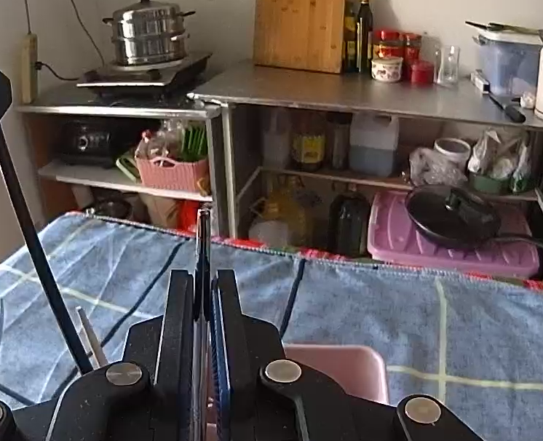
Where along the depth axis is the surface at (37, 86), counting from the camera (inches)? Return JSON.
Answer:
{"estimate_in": 52.0}
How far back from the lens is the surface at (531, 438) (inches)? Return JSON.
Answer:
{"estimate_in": 12.2}
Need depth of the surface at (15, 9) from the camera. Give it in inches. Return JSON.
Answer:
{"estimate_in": 46.0}
